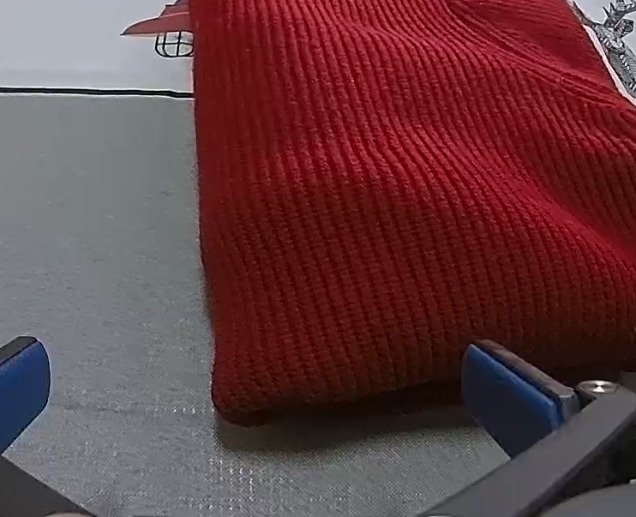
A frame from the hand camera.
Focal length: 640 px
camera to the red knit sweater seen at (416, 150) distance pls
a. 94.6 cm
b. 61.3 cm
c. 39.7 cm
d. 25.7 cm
d. 25.7 cm
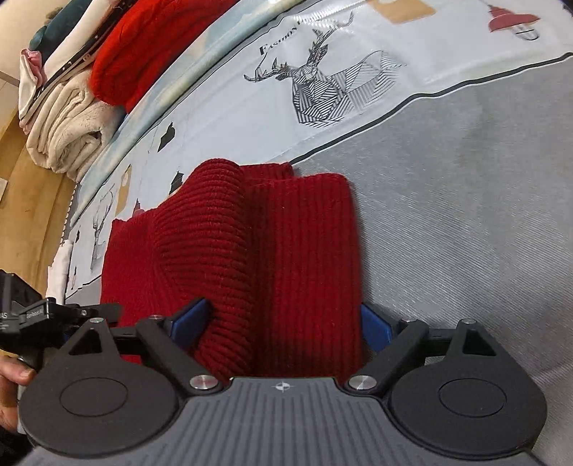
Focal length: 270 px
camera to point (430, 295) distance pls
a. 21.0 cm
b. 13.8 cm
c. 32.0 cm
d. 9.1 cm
b. 13.8 cm
